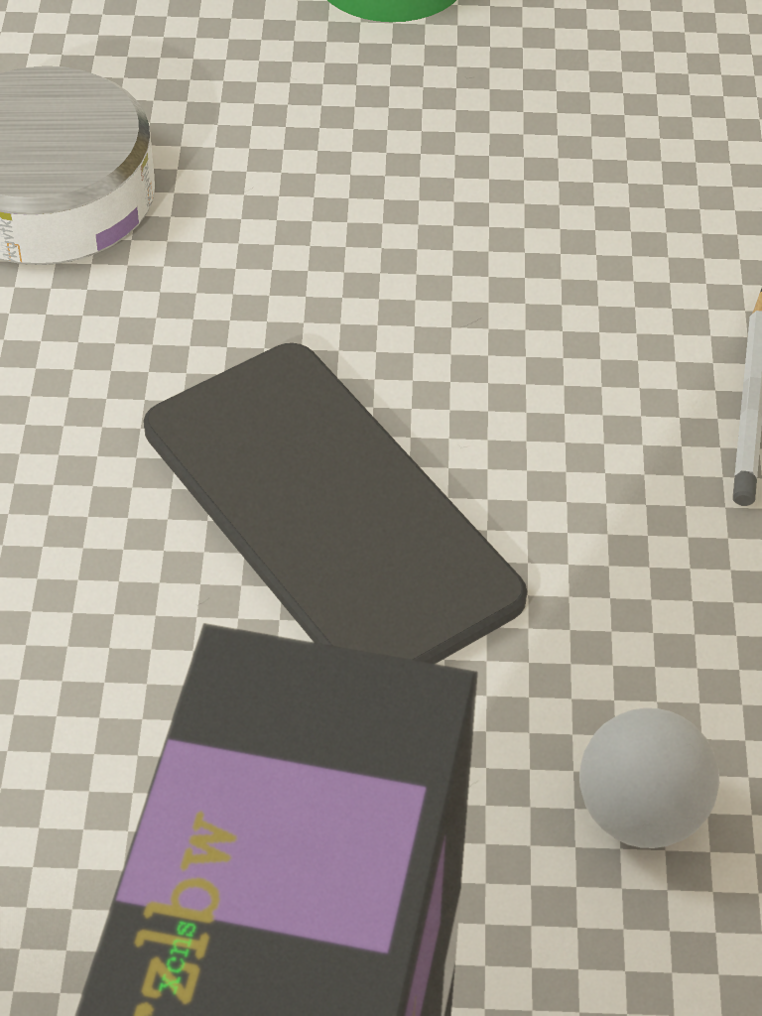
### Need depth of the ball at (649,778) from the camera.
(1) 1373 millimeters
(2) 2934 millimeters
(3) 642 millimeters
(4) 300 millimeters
3

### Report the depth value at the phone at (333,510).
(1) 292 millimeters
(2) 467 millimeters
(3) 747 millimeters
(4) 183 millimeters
3

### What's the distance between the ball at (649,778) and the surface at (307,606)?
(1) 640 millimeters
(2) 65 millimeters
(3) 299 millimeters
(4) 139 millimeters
4

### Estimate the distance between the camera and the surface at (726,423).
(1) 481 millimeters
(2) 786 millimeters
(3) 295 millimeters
2

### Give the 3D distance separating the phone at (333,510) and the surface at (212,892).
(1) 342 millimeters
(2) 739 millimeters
1

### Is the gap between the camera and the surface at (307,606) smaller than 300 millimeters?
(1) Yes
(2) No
2

